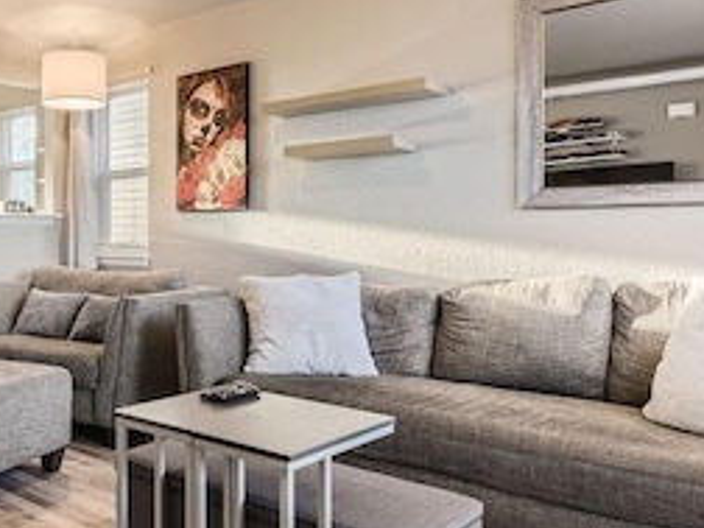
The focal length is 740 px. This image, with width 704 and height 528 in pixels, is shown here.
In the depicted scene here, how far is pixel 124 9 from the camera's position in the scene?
4181 mm

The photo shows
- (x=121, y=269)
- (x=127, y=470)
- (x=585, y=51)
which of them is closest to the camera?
(x=127, y=470)

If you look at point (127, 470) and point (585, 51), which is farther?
point (585, 51)

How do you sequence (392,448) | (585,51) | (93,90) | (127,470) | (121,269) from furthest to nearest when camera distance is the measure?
(121,269), (93,90), (585,51), (392,448), (127,470)

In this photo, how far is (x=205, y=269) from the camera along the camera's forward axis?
4.40 meters

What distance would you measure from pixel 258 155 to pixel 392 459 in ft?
6.90

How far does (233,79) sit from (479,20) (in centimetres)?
139

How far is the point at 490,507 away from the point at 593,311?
34.3 inches

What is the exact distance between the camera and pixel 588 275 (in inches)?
128

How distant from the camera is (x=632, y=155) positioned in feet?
10.7

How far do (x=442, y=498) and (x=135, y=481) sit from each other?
0.78 metres

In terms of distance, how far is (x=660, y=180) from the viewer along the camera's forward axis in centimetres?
322

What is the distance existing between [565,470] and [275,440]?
43.9 inches

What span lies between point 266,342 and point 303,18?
187 cm

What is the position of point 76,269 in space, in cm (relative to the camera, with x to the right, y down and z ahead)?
(-171, 4, 436)

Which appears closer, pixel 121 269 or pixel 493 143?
pixel 493 143

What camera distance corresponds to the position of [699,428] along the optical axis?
2505 millimetres

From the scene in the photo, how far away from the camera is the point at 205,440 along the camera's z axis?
161 centimetres

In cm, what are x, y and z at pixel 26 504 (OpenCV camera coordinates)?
(-124, 93, 265)

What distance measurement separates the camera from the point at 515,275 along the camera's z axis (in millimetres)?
3484

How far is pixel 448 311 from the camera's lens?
3257mm

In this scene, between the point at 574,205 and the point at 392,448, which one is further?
the point at 574,205

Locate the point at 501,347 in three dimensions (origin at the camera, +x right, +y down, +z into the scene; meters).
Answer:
(0.50, 0.31, 3.07)
